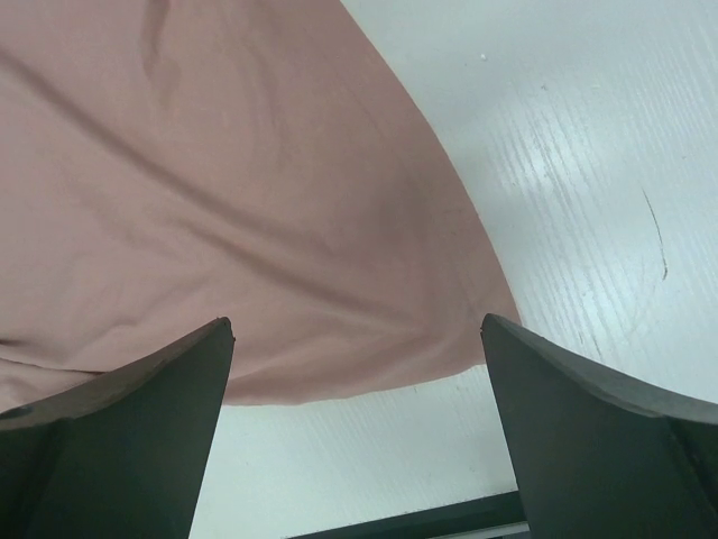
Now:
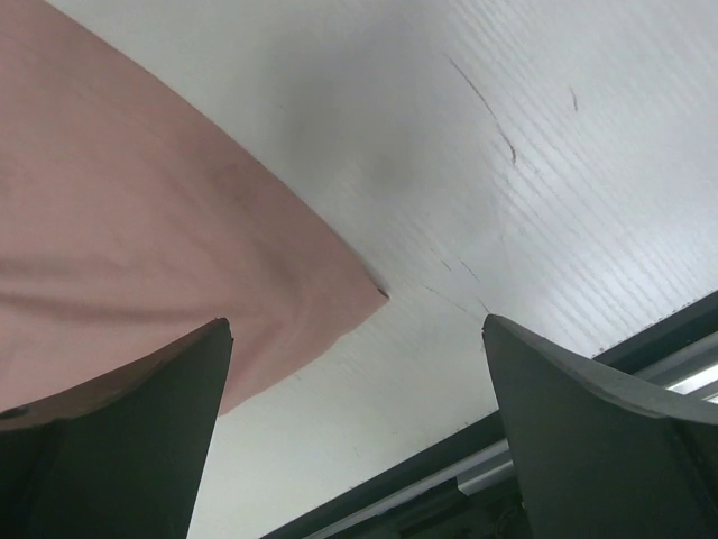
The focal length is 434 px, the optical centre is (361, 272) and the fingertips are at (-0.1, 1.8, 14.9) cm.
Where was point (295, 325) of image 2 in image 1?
[442, 344]
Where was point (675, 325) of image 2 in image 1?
out of view
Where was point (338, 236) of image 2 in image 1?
[509, 287]
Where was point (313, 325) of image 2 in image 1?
[456, 349]
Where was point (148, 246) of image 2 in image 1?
[360, 243]
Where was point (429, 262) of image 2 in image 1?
[568, 330]
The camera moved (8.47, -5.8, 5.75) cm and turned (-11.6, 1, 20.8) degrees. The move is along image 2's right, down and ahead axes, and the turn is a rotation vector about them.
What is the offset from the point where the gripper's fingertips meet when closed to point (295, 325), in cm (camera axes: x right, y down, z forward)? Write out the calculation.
Match in image 1: (442, 344)
Lens distortion: small
Without the rotation = (442, 344) rotated by (11.6, -1, -20.8) degrees = (438, 226)
Shift in x = 438 − 295 = 143 px
Pixels from centre = 438 − 361 = 77 px
Depth = (focal length × move right − pixels from centre × move ahead) ÷ shift = (434 × 8.47 − 77 × 5.75) ÷ 143 = (3675.98 − 442.75) ÷ 143 = 3233.23 ÷ 143 = 22.6 cm
Right of the camera = (x − centre x) × depth ÷ focal length = (295 − 361) × 22.6 ÷ 434 = -3.4 cm
Down from the camera = (y − centre y) × depth ÷ focal length = (325 − 272) × 22.6 ÷ 434 = 2.8 cm
From the fingertips = (right, down, depth) − fingertips = (-3.4, 2.8, 22.6) − (-0.1, 1.8, 14.9) = (-3.3, 1.0, 7.7) cm
Is that point where the fingertips would close? no
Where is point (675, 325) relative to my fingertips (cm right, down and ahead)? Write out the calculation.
Match in image 1: out of view, so can't triangulate
Depth by eye ≈ 20.1 cm
Right of the camera ≈ 14.8 cm
Down from the camera ≈ 2.5 cm
From the fingertips = (right, down, depth) − fingertips = (14.8, 2.5, 20.1) − (-0.1, 1.8, 14.9) = (14.9, 0.7, 5.2) cm
Is that point where the fingertips would close? no
